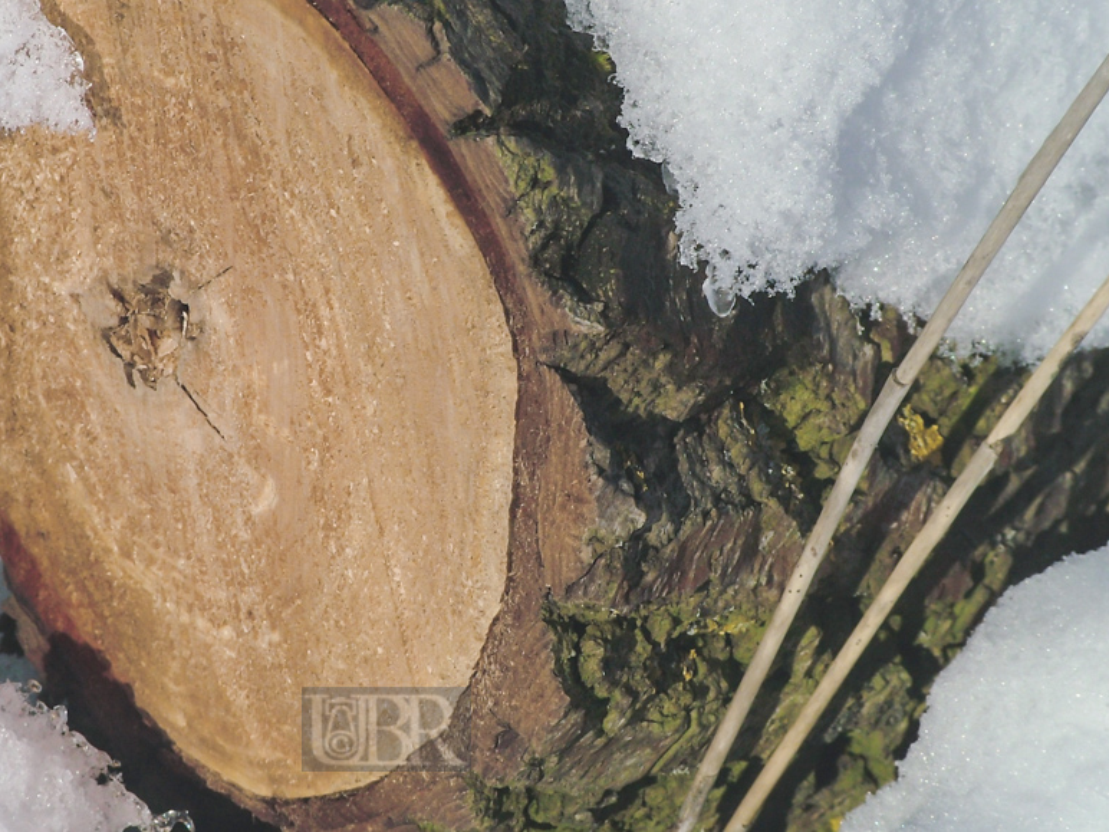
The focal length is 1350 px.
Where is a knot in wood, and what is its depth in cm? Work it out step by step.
Position in the image: (150, 329)
Opposite edges: (147, 387), (158, 272)
Span in the image = √((158 − 147)² + (387 − 272)²) = 116 px
Real span ≈ 2.4 cm
Depth = focal length × real span ÷ span in the image = 1350 × 2.4 ÷ 116 = 27.9 cm
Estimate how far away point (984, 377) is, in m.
0.291
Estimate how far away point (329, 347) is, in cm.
26.1
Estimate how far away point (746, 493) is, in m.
0.266
